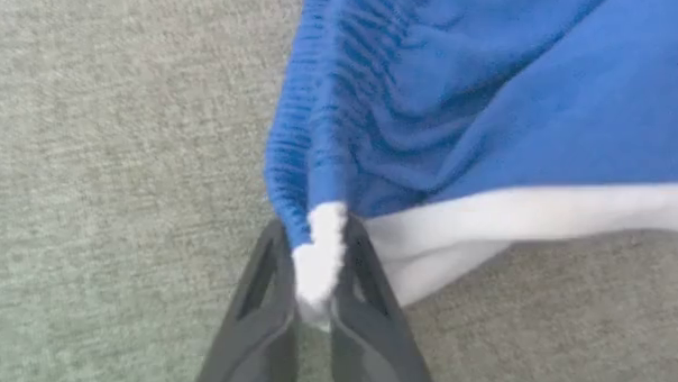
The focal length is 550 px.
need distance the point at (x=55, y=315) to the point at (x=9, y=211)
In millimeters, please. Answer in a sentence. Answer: Going straight from the point at (x=55, y=315) to the point at (x=9, y=211) covers 21mm.
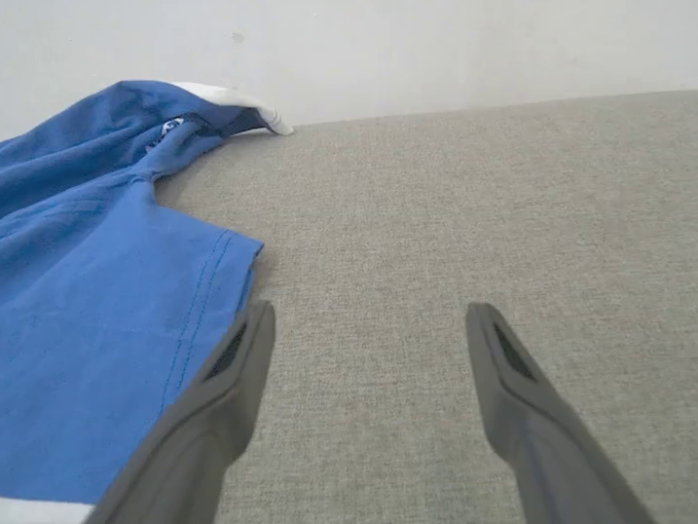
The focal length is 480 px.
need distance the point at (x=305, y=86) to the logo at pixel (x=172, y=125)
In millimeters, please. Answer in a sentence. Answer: Going straight from the point at (x=305, y=86) to the logo at pixel (x=172, y=125) covers 151mm.
